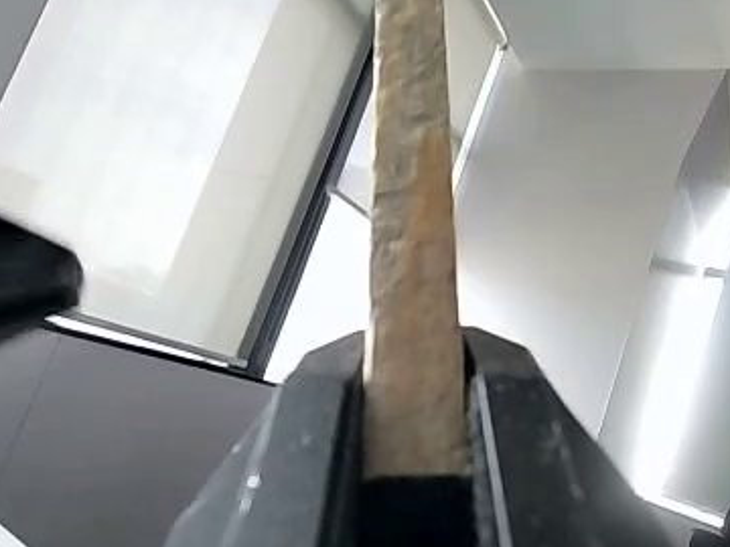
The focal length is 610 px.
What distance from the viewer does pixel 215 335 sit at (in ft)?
6.71

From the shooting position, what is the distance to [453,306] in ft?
0.27

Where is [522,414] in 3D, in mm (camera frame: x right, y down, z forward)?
(18, 16, 67)

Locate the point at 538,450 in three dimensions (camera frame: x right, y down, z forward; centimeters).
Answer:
(1.8, 1.9, 6.3)

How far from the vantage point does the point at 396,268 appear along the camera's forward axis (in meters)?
0.09

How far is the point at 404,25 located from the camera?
121 millimetres

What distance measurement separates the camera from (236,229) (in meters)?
2.04

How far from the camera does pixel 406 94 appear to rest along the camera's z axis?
0.365ft

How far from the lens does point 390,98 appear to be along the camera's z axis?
0.11m

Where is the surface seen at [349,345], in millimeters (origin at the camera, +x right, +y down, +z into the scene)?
(-2, 10, 89)

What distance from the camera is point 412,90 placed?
0.367ft

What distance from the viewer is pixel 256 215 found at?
210.1 cm
